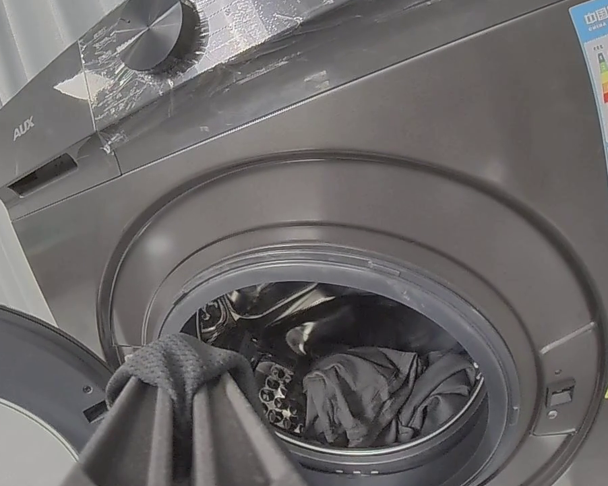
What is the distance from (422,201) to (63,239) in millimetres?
322

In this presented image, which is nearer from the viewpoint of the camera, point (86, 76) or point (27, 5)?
point (86, 76)

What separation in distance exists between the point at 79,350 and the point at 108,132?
0.23 meters

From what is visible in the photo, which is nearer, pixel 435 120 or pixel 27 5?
pixel 435 120

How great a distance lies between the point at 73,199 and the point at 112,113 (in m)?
0.11

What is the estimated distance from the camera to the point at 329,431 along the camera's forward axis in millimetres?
475

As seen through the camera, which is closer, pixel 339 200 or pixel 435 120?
pixel 435 120

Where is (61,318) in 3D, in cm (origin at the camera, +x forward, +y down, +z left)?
(35.9, 10.6, 28.3)

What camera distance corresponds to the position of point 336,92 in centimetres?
19.1

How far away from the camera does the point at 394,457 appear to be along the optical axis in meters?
0.40

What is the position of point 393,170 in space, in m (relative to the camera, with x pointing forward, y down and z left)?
(0.210, -0.041, -0.054)

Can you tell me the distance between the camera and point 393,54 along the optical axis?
17.7 centimetres

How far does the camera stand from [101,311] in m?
0.33

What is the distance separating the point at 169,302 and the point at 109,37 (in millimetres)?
233

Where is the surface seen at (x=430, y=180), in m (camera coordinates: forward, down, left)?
(0.208, -0.034, -0.074)

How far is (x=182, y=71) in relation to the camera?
0.19 m

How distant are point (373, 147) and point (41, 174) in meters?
0.30

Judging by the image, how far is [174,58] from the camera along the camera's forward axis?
18.6 cm

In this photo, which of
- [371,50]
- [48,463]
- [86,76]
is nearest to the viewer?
[371,50]

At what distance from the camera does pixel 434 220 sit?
0.22 meters

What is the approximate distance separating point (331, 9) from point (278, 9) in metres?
0.03

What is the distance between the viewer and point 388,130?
0.20 metres

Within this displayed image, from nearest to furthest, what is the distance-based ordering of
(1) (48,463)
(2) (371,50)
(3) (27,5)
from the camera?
(2) (371,50), (1) (48,463), (3) (27,5)
